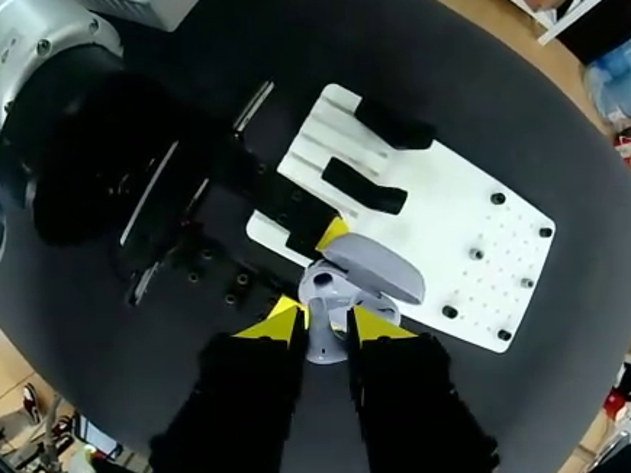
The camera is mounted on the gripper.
What's the range from the camera to the spot at pixel 528,360 in meters? Reply in plain English. -> Approximately 0.280 m.
What's farther from the viewpoint: the spot at pixel 569,51 or the spot at pixel 534,186? Reply in plain English. -> The spot at pixel 569,51, it's more distant.
Give the depth of the spot at pixel 353,221 relative to the camera. (Unit: meters) Reply in plain English. -> About 0.259 m from the camera.
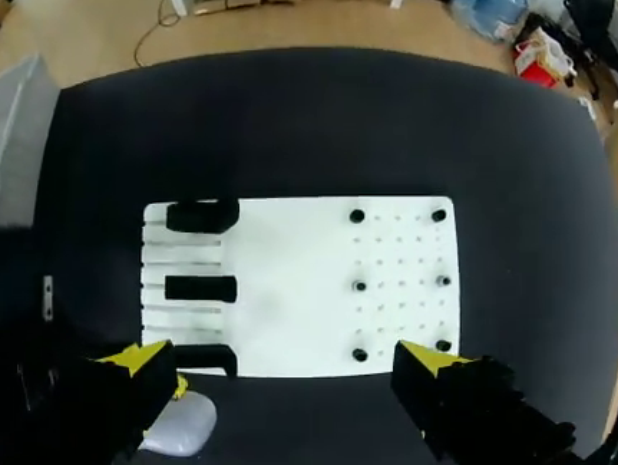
What's the range from the camera to the spot at pixel 534,284 in meters? Reply in plain English. -> Approximately 0.265 m.
What's farther from the viewpoint: the spot at pixel 149,370 or the spot at pixel 455,320? Reply in plain English. -> The spot at pixel 455,320, it's more distant.
Give the depth of the spot at pixel 283,402 relative to the camera. (Unit: meters) Reply in plain English. -> About 0.242 m from the camera.
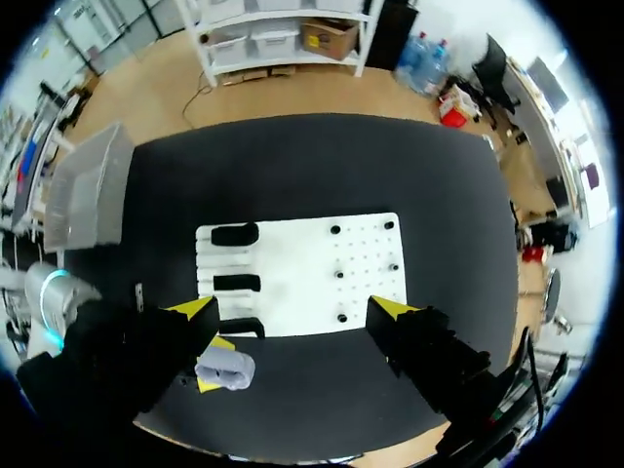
What's the range from the camera to the spot at pixel 242,373 in meters? Reply in plain English. -> Approximately 0.123 m.
What's farther from the viewpoint: the spot at pixel 452,97 or the spot at pixel 313,265? Reply in plain English. -> The spot at pixel 452,97, it's more distant.
Give the depth of the spot at pixel 147,114 relative to the camera. (Unit: meters) Reply in plain English. -> About 1.238 m from the camera.
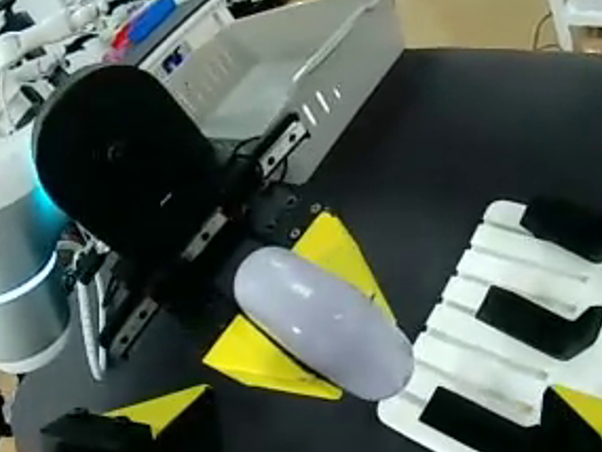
What's the range from the camera to the spot at pixel 550,24 in meters? Reply in plain English. -> Approximately 1.565 m.
What's farther from the viewpoint: the spot at pixel 284,434 or the spot at pixel 138,43? Reply in plain English. -> The spot at pixel 138,43, it's more distant.
Give the depth of the spot at pixel 127,379 relative to the camera. (Unit: meters) Reply in plain English. -> About 0.389 m from the camera.
